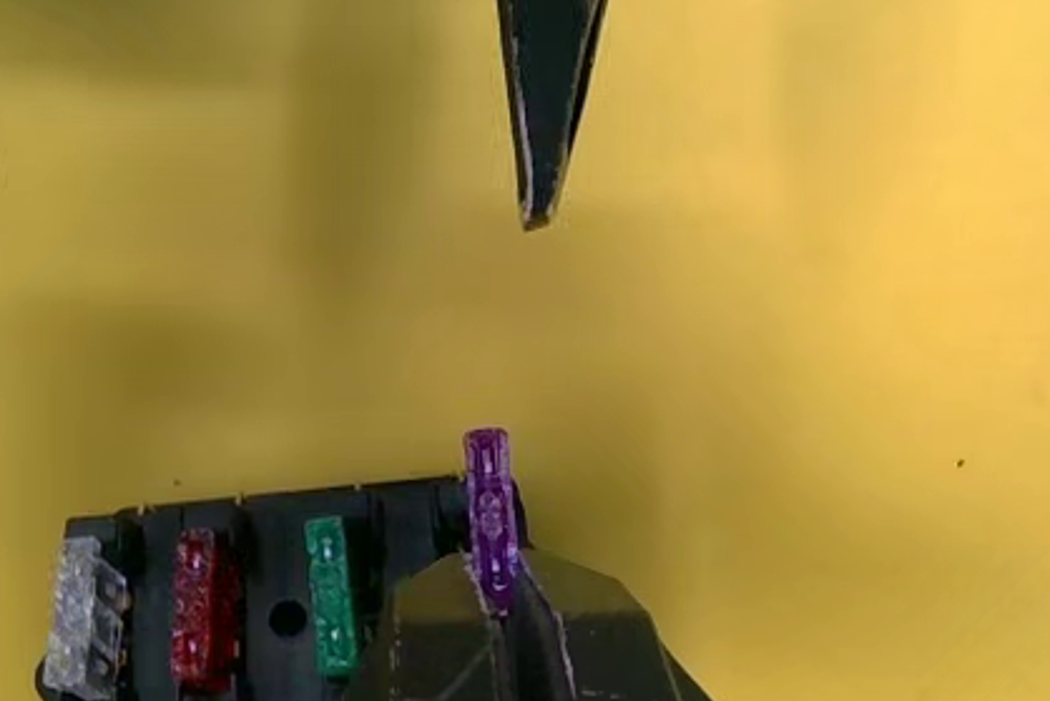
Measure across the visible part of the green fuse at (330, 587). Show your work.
Physical size ≈ 2.0 cm
Opposite edges: (324, 519), (339, 676)
Size in pixels = √((339 - 324)² + (676 - 519)²) = 158 px
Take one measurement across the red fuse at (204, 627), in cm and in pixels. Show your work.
Physical size ≈ 2.0 cm
Opposite edges: (202, 692), (208, 531)
Size in pixels = √((208 - 202)² + (692 - 531)²) = 161 px
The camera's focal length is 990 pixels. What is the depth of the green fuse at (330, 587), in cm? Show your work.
Distance from the camera = focal length · physical size / size in pixels = 990 · 2.0 / 158 = 12.5 cm
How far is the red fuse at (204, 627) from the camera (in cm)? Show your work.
Distance from the camera = focal length · physical size / size in pixels = 990 · 2.0 / 161 = 12.3 cm
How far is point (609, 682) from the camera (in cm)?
7.2
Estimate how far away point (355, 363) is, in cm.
16.1
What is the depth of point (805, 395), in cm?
15.5
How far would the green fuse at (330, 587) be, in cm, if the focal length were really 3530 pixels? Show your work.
Distance from the camera = focal length · physical size / size in pixels = 3530 · 2.0 / 158 = 44.7 cm
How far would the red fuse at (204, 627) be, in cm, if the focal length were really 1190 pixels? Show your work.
Distance from the camera = focal length · physical size / size in pixels = 1190 · 2.0 / 161 = 14.8 cm
